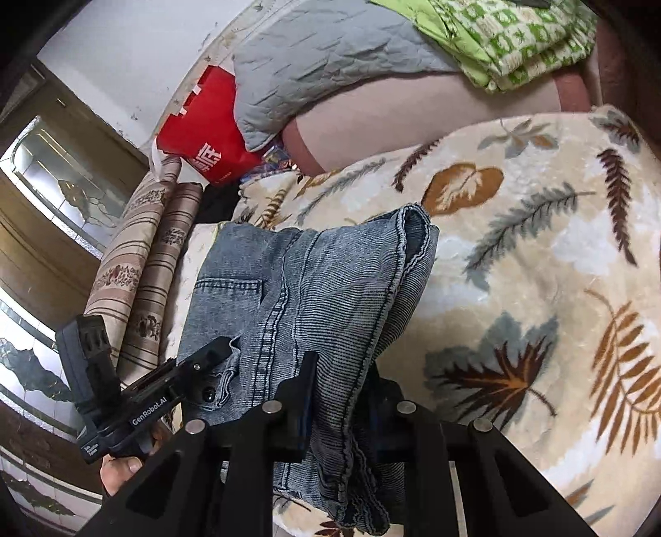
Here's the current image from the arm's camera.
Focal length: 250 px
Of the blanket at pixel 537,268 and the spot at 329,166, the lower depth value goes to the blanket at pixel 537,268.
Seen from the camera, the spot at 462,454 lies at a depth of 6.1 centimetres.
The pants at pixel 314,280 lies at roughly 15.5 centimetres from the camera.
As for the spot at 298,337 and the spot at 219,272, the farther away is the spot at 219,272.
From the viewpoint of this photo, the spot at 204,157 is 59.6 centimetres away.
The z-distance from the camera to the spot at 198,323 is 20.3 centimetres.
